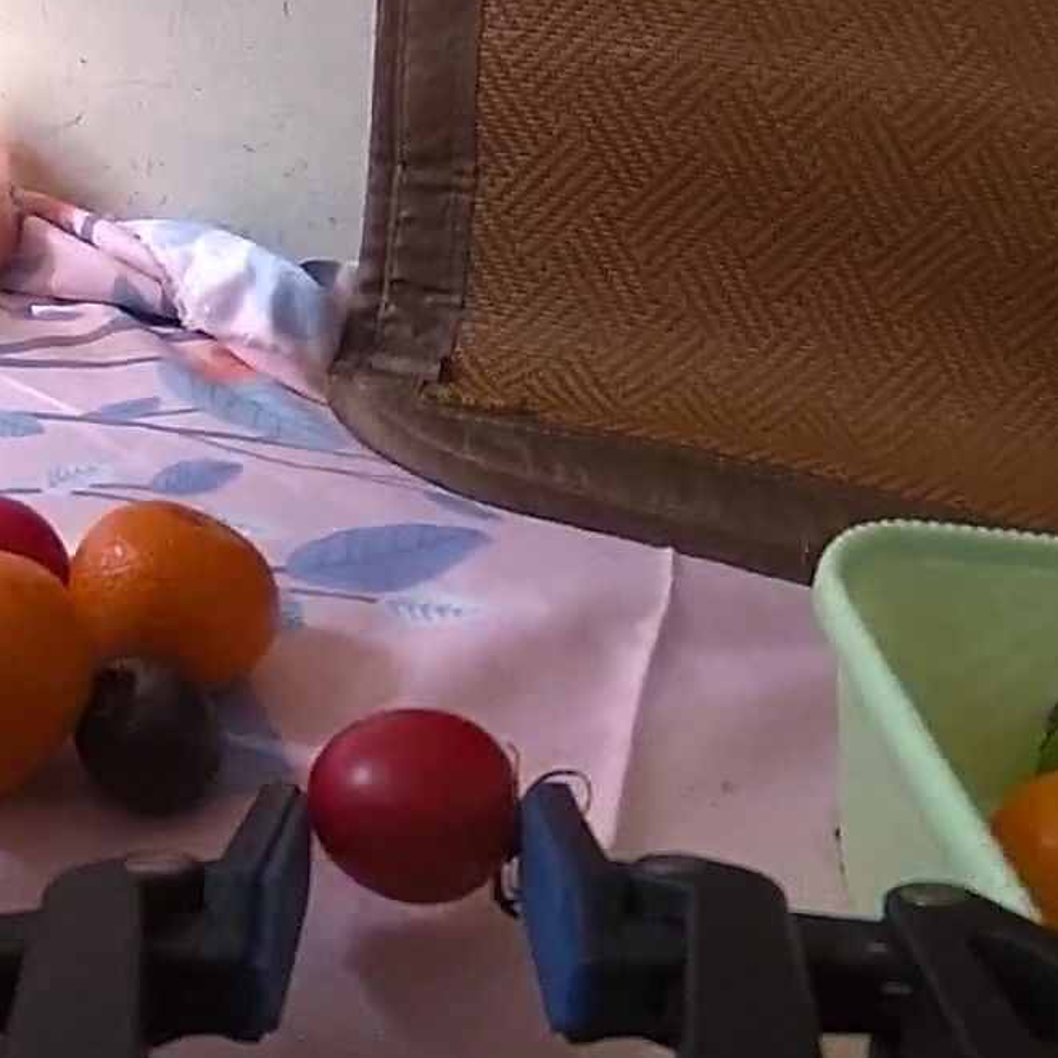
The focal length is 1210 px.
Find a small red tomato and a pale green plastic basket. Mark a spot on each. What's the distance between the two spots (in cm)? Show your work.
Small red tomato: pixel (414, 793), depth ~ 13.9 cm
Pale green plastic basket: pixel (978, 640), depth ~ 20.6 cm
Gap across the image ~ 10.6 cm
Depth gap = 20.6 - 13.9 = 6.7 cm
Straight-line distance = sqrt(gap across the image**2 + depth gap**2) = sqrt(10.6**2 + 6.7**2) = 12.5 cm
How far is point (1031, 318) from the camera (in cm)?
33.2
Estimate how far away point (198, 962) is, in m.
0.094
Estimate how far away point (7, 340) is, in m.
0.365
